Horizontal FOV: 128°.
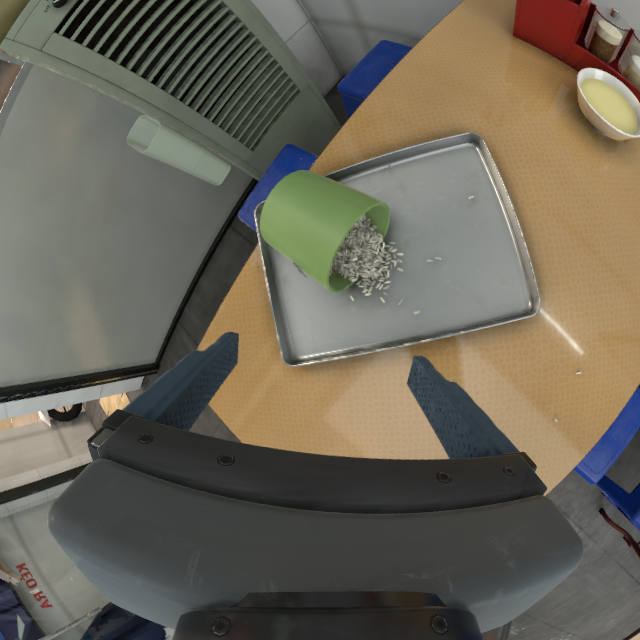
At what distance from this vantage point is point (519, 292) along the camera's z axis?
0.896ft

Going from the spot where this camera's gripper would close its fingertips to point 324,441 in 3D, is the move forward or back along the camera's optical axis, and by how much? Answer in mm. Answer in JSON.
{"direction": "forward", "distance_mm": 167}

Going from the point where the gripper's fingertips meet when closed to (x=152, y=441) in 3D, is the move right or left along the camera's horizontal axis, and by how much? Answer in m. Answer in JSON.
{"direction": "left", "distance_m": 0.049}

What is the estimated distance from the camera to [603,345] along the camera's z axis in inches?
9.03

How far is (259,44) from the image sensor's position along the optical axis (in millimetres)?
476

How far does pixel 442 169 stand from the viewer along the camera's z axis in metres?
0.299

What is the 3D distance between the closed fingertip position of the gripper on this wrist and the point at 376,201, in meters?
0.157

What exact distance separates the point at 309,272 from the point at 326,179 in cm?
10.1

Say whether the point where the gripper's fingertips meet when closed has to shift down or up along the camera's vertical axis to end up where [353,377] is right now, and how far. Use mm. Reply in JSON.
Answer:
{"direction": "down", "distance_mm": 43}

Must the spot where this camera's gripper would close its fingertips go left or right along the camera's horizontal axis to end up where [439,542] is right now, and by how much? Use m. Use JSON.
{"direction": "right", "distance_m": 0.021}

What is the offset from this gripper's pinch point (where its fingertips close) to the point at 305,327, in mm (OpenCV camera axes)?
(-23, -19, 169)

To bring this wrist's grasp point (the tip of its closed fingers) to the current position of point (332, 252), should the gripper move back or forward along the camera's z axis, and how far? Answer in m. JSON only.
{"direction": "forward", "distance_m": 0.041}

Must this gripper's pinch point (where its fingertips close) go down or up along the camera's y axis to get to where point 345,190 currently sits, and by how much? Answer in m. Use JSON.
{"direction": "up", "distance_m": 0.155}

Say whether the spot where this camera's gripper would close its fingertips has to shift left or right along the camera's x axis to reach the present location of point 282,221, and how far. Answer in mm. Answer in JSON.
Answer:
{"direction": "left", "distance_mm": 41}

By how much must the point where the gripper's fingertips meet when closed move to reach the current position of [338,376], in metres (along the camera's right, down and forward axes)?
(0.020, 0.043, 0.157)

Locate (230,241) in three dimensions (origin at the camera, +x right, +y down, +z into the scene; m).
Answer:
(-0.434, -0.381, 1.313)

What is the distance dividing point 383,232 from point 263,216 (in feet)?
0.453

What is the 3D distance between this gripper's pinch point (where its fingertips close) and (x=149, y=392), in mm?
127

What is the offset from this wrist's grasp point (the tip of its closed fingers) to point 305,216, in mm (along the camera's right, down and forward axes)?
(-17, -126, 50)

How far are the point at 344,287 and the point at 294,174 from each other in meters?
0.137
